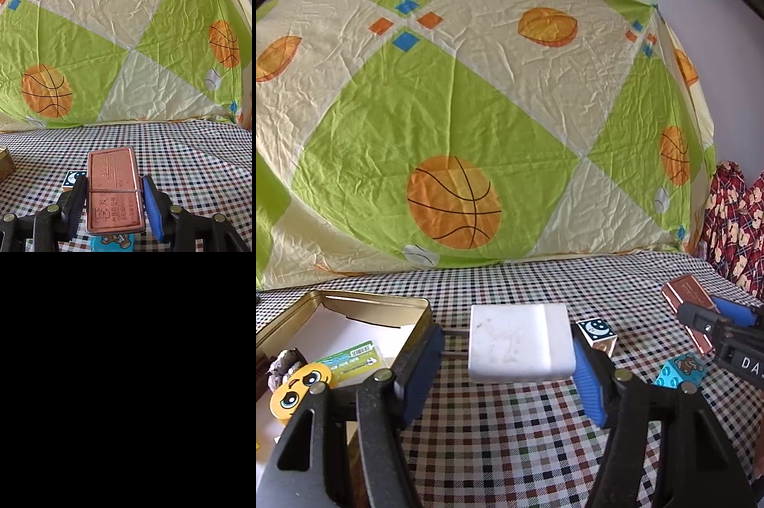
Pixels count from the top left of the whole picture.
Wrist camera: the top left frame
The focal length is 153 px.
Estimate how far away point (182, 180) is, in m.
0.225
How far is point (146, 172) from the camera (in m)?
0.253
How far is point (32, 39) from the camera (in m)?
0.304
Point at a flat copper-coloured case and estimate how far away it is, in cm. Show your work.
Position in the image: (113, 192)
Endpoints: (88, 193), (142, 189)
Size in the image = √((142 - 88)² + (193 - 189)²) = 54 px
Real size ≈ 4.0 cm
Distance from the camera = focal length · real size / size in the image = 153 · 4.0 / 54 = 11.3 cm
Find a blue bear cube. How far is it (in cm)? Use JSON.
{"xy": [113, 246], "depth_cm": 11.6}
